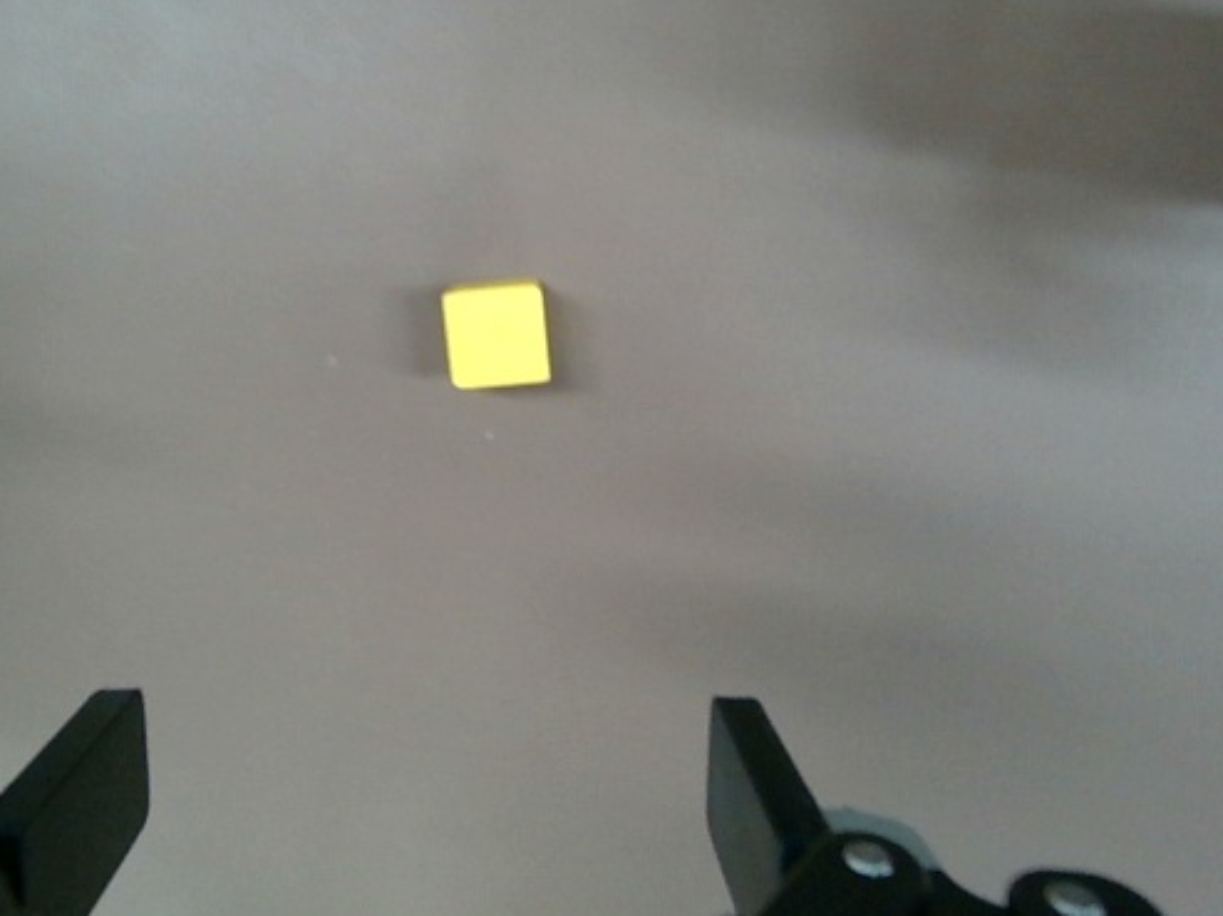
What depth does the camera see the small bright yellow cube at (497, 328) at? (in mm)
488 mm.
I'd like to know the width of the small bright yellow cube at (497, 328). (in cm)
4.9 cm.
